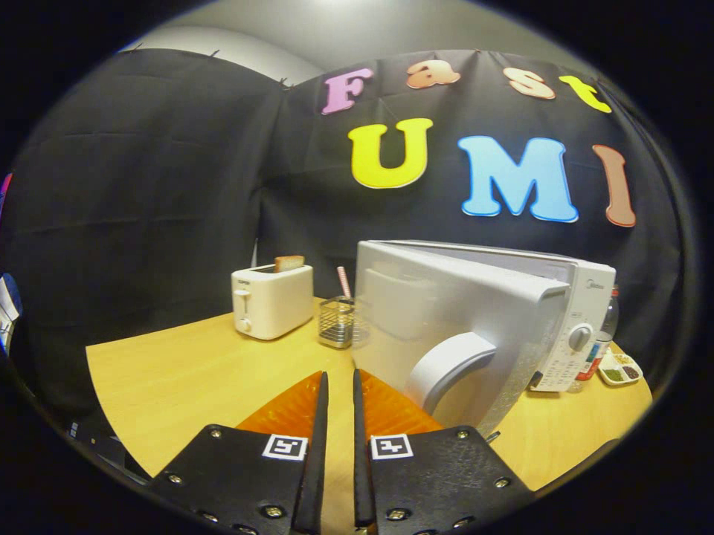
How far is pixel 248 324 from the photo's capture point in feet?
1.589

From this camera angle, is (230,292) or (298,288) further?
(230,292)

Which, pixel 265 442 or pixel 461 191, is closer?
pixel 265 442

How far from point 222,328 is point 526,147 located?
100.5 cm

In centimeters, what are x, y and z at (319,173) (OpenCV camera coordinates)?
(-13.5, -40.2, 83.6)

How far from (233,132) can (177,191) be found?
1.289ft

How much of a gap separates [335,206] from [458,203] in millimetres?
409

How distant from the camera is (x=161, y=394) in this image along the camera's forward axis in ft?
0.804

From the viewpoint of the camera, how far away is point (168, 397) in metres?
0.248

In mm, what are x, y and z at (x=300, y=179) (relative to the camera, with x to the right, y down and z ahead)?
(-217, -397, 876)

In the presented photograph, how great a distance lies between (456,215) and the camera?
0.620 metres

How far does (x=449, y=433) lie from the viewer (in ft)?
0.211

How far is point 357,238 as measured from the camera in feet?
2.569

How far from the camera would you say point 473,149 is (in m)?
0.564

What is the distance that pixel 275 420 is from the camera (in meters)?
0.080

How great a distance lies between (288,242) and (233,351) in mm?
574

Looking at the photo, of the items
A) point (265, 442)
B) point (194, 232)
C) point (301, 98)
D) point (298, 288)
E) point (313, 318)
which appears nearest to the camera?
point (265, 442)
